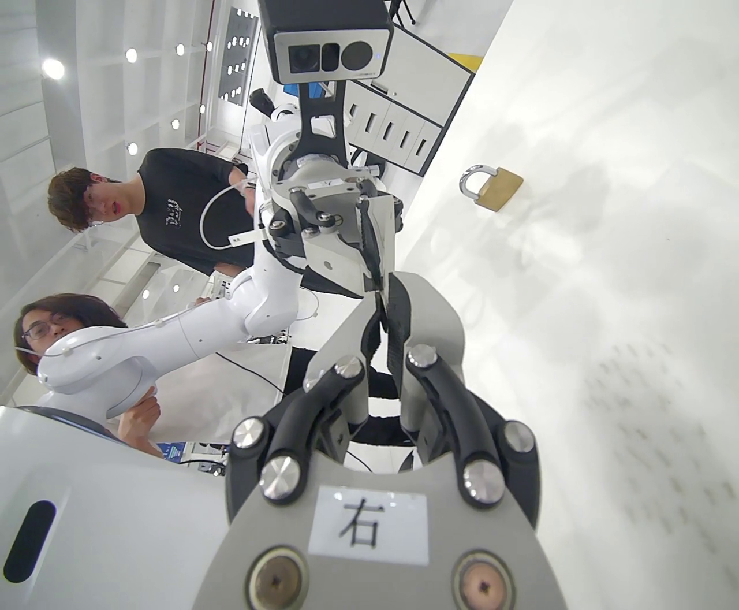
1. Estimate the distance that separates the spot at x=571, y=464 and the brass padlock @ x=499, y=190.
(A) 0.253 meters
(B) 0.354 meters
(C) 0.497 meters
(A) 0.253 meters
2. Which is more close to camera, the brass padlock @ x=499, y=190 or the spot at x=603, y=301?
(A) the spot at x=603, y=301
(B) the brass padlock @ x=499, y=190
(A) the spot at x=603, y=301
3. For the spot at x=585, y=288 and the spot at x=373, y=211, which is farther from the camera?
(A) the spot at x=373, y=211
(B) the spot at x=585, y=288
(B) the spot at x=585, y=288
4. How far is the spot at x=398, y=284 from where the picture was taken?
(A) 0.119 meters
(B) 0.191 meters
(A) 0.119 meters
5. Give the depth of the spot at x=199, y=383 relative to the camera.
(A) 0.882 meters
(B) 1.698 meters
(A) 0.882 meters
